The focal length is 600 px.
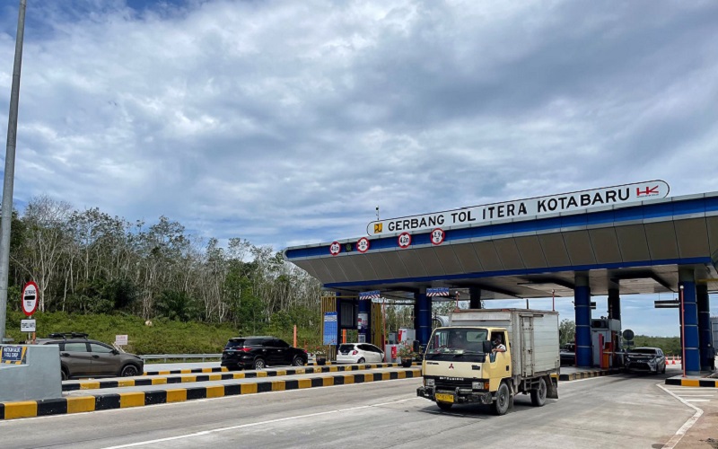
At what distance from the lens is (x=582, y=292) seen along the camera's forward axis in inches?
1208

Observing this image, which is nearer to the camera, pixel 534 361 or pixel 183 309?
pixel 534 361

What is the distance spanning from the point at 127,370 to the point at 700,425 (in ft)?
58.2

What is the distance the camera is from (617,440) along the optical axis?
1024 centimetres

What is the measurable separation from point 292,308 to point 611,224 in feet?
188

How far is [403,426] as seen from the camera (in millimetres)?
11008

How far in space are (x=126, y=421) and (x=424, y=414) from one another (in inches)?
234

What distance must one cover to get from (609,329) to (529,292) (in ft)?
30.9

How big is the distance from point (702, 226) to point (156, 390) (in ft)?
69.3

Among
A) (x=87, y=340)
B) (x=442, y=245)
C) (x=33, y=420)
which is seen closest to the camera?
(x=33, y=420)

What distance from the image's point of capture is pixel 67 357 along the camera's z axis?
19547 millimetres

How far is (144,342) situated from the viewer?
41.1 metres

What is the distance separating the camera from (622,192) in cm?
2620

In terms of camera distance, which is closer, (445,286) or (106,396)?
(106,396)

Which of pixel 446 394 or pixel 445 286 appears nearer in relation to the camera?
pixel 446 394

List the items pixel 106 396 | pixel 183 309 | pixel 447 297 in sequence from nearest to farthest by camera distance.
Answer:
pixel 106 396 → pixel 447 297 → pixel 183 309

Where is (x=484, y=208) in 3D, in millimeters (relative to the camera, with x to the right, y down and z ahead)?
(6273, -787, 30094)

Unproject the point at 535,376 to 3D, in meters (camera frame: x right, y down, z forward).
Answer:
(4.32, 3.73, 14.73)

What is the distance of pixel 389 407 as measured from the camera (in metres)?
13.9

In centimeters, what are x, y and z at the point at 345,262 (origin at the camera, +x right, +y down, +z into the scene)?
(-77, 227, 3575)

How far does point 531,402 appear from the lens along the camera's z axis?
15016mm

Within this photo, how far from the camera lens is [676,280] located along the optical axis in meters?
32.8

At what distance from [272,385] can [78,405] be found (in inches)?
247
